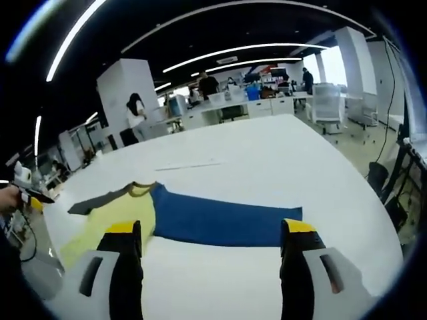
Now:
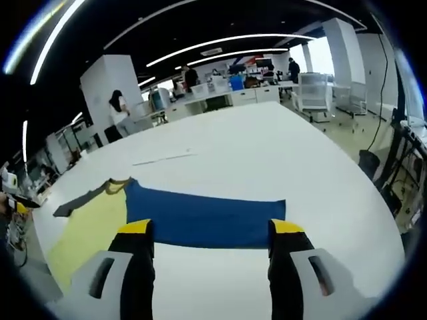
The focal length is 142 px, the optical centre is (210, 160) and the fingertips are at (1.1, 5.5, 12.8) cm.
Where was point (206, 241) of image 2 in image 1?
[229, 241]
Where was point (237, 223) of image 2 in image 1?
[259, 225]
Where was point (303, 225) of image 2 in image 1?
[315, 225]
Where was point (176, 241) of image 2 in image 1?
[201, 240]
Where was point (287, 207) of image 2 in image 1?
[304, 214]
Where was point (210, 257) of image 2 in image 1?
[233, 254]
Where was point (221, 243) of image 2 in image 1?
[244, 243]
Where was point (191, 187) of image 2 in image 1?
[215, 193]
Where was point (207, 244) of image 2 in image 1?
[231, 243]
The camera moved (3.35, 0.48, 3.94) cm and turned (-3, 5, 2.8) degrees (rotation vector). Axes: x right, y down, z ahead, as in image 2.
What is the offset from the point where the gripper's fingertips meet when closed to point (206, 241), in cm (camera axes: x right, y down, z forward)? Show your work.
Same point in image 1: (229, 241)
Lens distortion: too large to triangulate
Depth by eye ≈ 19.2 cm
Right of the camera ≈ -0.6 cm
Down from the camera ≈ 12.5 cm
From the fingertips = (right, down, depth) − fingertips = (-0.6, 12.5, 19.2) − (1.1, 5.5, 12.8) = (-1.7, 7.0, 6.4) cm
Would closing now pinch that exact spot? no
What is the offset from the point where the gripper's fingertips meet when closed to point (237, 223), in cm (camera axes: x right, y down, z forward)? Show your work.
Same point in image 1: (259, 225)
Lens distortion: too large to triangulate
Depth by eye ≈ 20.6 cm
Right of the camera ≈ 4.3 cm
Down from the camera ≈ 9.9 cm
From the fingertips = (right, down, depth) − fingertips = (4.3, 9.9, 20.6) − (1.1, 5.5, 12.8) = (3.2, 4.4, 7.8) cm
Would closing now pinch that exact spot? no
